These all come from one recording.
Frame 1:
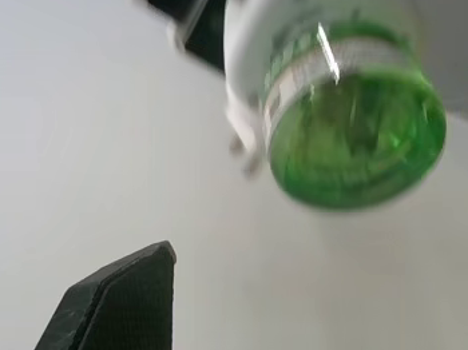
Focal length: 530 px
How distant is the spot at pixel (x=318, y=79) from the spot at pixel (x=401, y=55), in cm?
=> 2.5cm.
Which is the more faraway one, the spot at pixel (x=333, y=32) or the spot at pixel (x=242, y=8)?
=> The spot at pixel (x=242, y=8).
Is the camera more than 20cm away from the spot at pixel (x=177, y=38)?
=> Yep.
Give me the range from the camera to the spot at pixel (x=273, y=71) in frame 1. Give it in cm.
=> 14.9cm.
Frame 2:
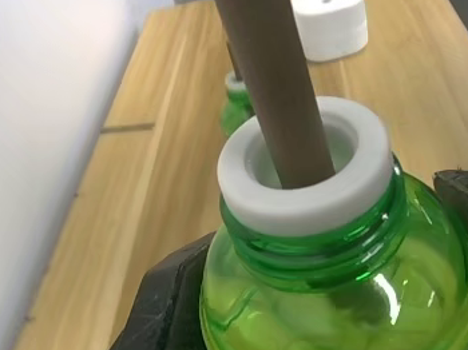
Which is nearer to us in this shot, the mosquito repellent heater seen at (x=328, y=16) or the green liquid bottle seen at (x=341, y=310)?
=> The green liquid bottle.
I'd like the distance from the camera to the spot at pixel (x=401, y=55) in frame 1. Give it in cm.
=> 13.4cm.
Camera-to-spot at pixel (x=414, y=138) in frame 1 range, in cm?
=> 13.9cm.
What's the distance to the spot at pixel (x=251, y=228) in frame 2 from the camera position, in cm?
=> 6.8cm.
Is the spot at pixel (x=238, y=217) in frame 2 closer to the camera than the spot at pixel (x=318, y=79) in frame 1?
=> Yep.
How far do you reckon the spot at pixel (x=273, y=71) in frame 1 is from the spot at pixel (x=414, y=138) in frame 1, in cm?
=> 4.3cm.
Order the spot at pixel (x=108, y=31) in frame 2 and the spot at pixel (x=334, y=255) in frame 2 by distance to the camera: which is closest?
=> The spot at pixel (x=334, y=255) in frame 2.
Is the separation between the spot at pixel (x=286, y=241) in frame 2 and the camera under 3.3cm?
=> Nope.
